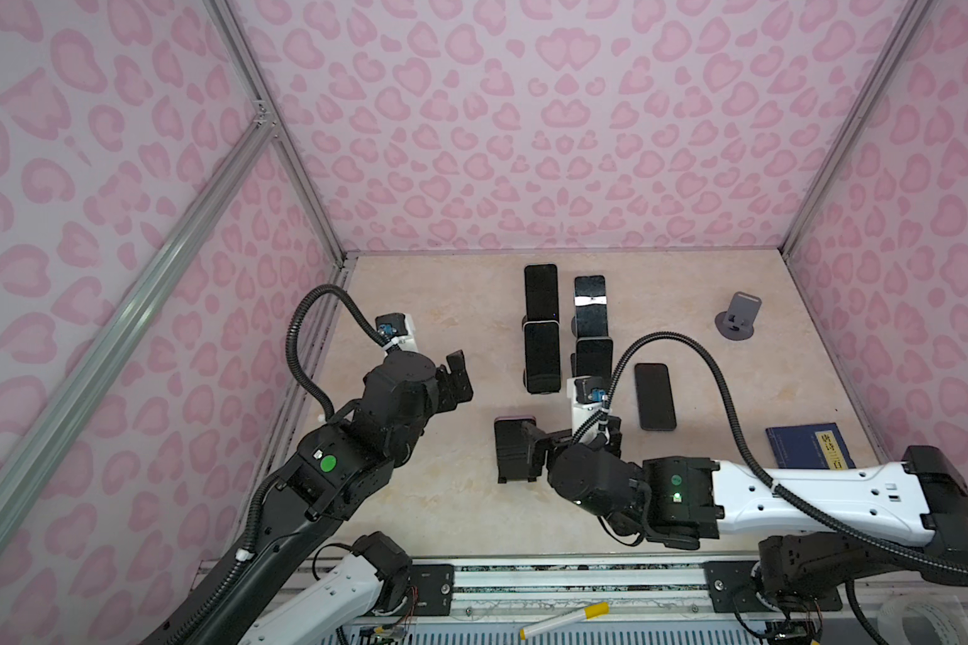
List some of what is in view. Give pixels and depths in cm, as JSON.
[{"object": "diagonal aluminium frame bar", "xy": [258, 131], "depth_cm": 89.2}, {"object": "white cable coil", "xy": [949, 613], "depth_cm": 68.9}]
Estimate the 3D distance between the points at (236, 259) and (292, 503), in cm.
60.2
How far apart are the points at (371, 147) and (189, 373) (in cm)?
55.6
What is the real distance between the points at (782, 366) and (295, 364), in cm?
95.6
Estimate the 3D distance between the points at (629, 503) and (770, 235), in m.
0.985
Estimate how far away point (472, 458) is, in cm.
88.7
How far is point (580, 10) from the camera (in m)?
0.838
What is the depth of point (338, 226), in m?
1.193
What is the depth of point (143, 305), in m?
0.619
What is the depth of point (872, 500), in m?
0.431
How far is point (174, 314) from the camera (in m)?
0.731
